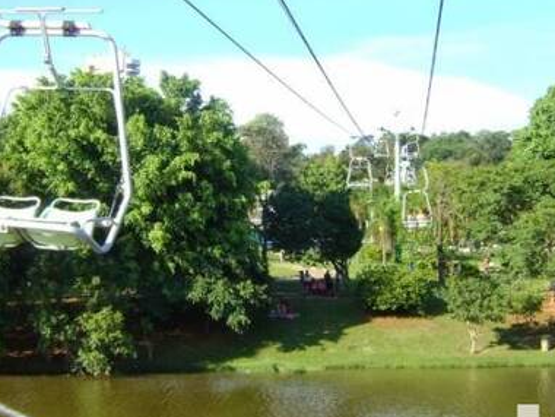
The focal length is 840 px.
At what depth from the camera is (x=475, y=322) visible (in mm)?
38841

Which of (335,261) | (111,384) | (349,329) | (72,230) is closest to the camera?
(72,230)

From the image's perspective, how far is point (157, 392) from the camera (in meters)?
32.0

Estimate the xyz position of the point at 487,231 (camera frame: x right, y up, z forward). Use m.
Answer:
(11.12, -1.24, 44.47)

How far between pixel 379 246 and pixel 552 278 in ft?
40.0

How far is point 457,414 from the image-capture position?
2802cm

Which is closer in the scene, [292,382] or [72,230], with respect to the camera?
[72,230]

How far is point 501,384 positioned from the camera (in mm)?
33605

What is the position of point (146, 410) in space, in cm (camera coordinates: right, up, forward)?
(-450, -694, 2883)

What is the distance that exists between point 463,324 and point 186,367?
578 inches

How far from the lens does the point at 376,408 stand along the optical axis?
2916 cm

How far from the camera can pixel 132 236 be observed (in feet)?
121

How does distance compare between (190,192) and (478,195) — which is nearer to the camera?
(190,192)

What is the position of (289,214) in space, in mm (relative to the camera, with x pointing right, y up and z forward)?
(719, -340, 48404)

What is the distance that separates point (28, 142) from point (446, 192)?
963 inches

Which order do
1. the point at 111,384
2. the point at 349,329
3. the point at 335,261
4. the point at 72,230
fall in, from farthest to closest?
the point at 335,261
the point at 349,329
the point at 111,384
the point at 72,230

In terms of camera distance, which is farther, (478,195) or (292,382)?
(478,195)

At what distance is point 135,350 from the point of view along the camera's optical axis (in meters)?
35.5

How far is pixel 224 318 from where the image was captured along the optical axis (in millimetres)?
41018

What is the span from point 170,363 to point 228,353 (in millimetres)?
3029

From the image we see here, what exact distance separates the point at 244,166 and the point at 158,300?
776 cm

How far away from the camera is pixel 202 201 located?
125ft

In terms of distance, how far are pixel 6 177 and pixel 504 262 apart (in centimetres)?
2465
